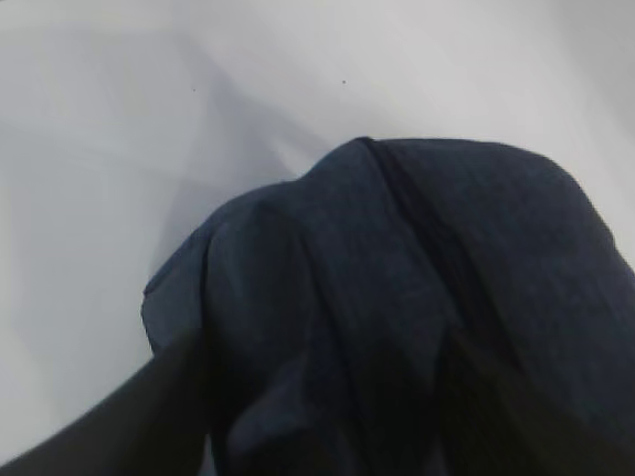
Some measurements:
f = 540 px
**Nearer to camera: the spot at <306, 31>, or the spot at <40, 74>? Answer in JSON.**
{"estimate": "spot at <40, 74>"}

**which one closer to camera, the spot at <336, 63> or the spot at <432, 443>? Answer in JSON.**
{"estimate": "spot at <432, 443>"}

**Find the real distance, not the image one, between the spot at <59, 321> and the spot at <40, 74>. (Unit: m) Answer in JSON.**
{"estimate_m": 0.131}

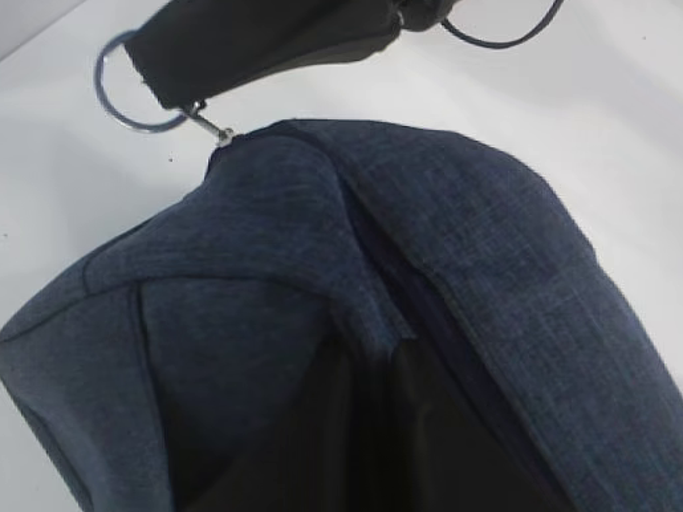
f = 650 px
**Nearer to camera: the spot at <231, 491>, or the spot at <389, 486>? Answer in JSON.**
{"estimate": "spot at <231, 491>"}

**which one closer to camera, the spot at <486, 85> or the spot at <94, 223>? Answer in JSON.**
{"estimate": "spot at <94, 223>"}

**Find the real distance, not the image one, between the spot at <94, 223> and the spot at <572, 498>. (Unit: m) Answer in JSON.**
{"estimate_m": 0.326}

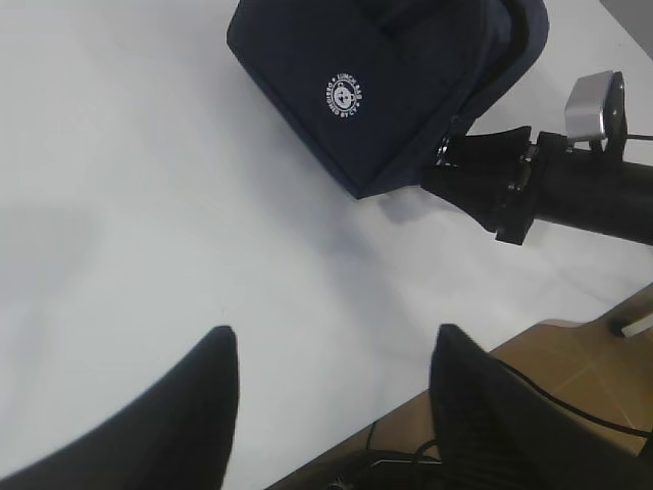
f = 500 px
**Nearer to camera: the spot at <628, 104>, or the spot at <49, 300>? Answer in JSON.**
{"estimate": "spot at <49, 300>"}

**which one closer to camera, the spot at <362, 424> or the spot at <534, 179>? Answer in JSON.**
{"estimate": "spot at <534, 179>"}

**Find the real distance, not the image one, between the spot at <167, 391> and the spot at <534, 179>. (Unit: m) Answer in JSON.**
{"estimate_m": 0.290}

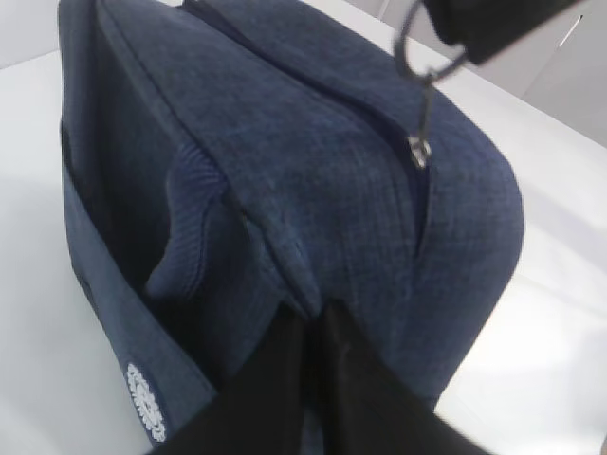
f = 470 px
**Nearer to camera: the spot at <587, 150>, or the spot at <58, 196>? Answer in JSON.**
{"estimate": "spot at <58, 196>"}

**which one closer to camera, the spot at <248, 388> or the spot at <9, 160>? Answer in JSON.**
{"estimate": "spot at <248, 388>"}

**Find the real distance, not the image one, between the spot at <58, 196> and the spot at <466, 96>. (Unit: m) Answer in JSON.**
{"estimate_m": 0.511}

